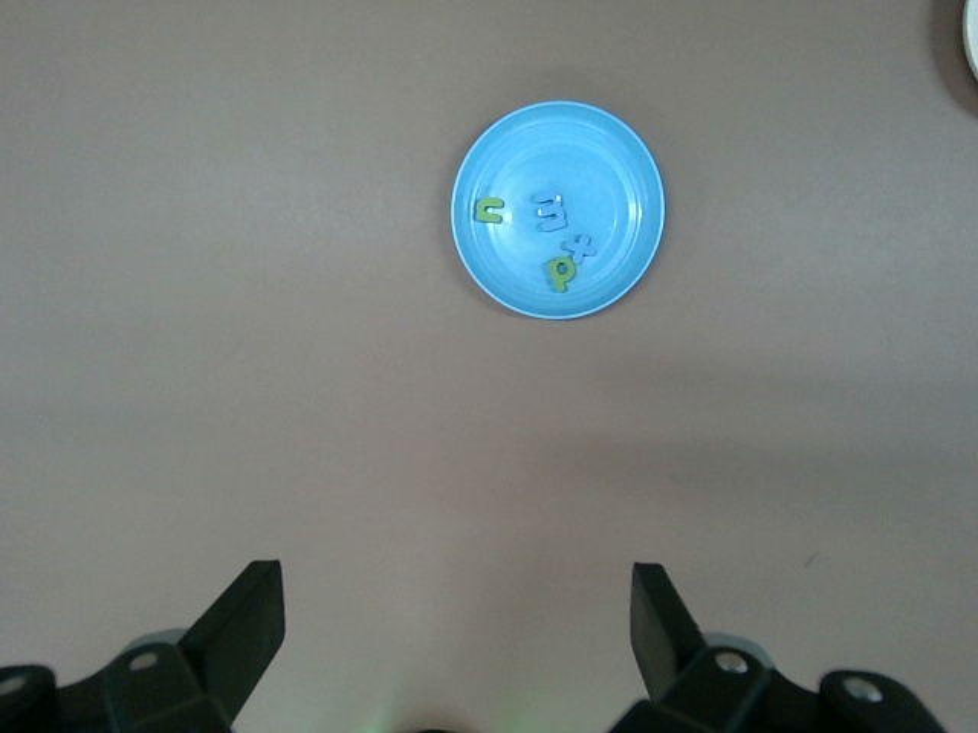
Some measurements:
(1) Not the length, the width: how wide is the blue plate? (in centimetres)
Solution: 19.7 centimetres
